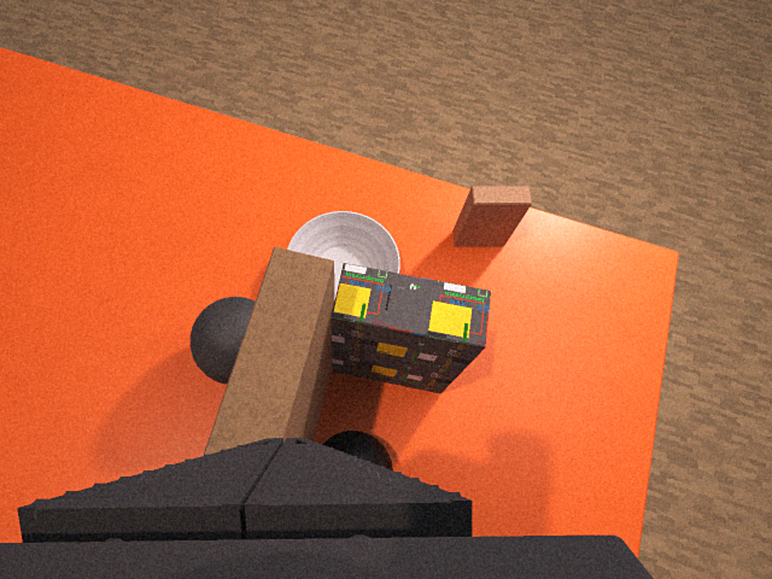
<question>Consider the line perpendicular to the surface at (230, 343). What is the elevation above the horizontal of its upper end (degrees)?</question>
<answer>69 deg</answer>
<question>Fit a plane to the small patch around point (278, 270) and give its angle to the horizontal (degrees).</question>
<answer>0 deg</answer>
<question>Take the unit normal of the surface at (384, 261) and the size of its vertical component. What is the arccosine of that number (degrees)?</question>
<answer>45 deg</answer>
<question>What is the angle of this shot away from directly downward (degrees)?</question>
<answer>23 deg</answer>
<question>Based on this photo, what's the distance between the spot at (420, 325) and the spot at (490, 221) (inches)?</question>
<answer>6.5 inches</answer>
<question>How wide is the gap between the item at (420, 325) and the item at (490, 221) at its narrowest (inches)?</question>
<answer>3.8 inches</answer>
